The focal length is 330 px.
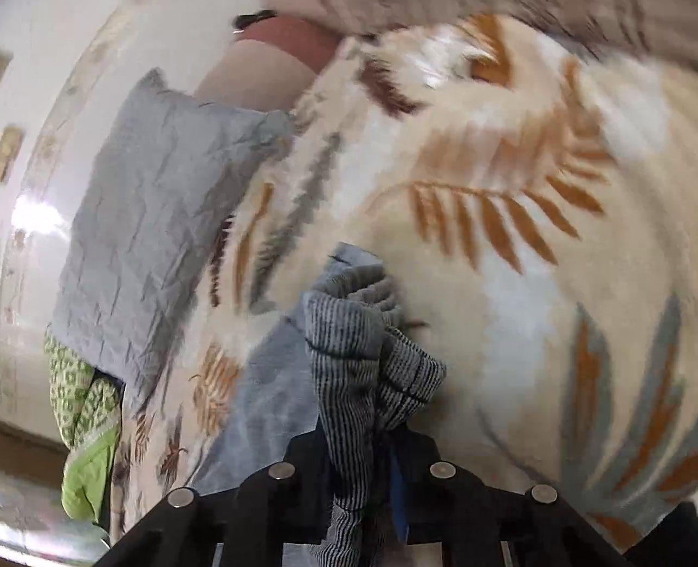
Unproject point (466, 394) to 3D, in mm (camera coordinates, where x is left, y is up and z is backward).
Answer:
(-56, -52, -145)

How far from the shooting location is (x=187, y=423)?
1.240 feet

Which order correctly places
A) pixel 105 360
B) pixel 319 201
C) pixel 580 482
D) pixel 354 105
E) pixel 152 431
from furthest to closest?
pixel 105 360
pixel 152 431
pixel 354 105
pixel 319 201
pixel 580 482

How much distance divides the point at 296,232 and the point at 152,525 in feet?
1.039

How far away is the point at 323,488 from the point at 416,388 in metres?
0.056

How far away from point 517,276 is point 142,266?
0.576m

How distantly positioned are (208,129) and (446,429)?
545mm

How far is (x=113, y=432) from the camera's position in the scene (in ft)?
2.002

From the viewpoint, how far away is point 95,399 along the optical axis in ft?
2.076

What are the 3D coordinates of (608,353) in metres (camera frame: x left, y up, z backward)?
(-0.108, -0.026, -0.105)

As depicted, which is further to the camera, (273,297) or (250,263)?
(250,263)

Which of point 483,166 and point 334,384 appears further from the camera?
point 483,166

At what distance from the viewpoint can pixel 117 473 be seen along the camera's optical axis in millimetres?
570

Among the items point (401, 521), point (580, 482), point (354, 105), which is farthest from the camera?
point (354, 105)

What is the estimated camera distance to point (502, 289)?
0.504 ft

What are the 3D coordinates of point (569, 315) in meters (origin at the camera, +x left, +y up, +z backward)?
(-0.098, -0.012, -0.124)

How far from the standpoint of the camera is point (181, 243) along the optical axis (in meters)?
0.504

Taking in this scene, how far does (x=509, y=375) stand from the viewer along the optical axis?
134 millimetres

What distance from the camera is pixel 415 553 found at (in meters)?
0.121

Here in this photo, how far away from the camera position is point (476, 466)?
126 millimetres

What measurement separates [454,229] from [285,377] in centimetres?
13.7

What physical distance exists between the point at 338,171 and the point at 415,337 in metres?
0.217

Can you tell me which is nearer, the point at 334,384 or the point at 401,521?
the point at 401,521
